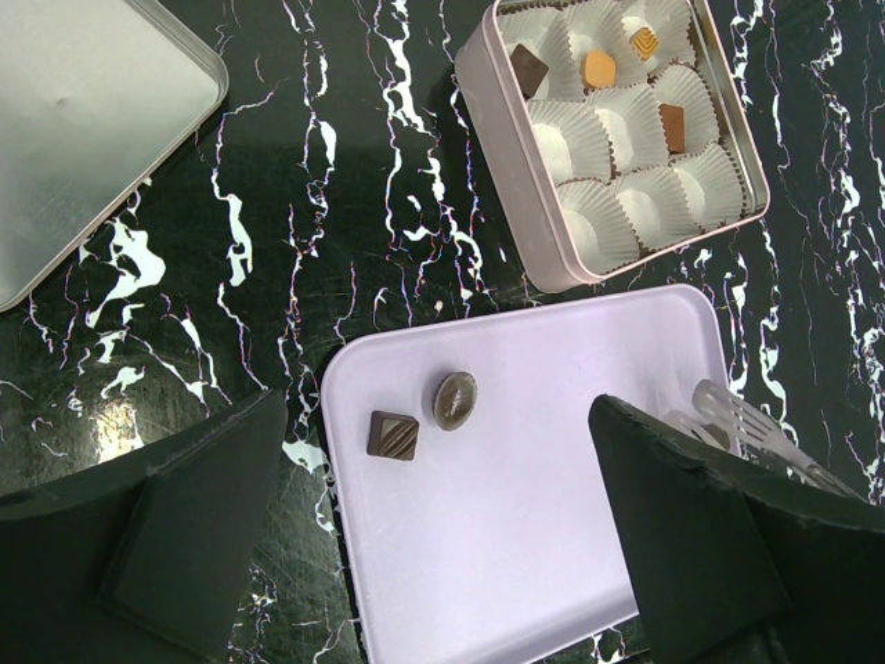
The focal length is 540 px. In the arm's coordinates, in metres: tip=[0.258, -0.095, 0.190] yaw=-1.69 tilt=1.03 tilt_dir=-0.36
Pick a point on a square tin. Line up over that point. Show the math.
Square tin: at (501, 166)
Going straight down, the gripper lands at: (329, 401)
Error right in the picture ≈ 0.104 m
Error up in the picture ≈ 0.155 m
Picture right, in the arm's axes = (cos(yaw), sin(yaw)) = (cos(-1.69), sin(-1.69)) = (-0.119, -0.993)
Picture up, in the arm's axes = (-sin(yaw), cos(yaw)) = (0.993, -0.119)
Move = error right × picture right + error up × picture up = 0.104 × (-0.119, -0.993) + 0.155 × (0.993, -0.119) = (0.142, -0.122) m
Target = tip + move = (0.258, -0.095) + (0.142, -0.122) = (0.400, -0.217) m
Distance to move = √(0.142² + (-0.122)²) = 0.187 m
Lined up to begin with (within 0.02 m)? 0.187 ≥ 0.02, so no
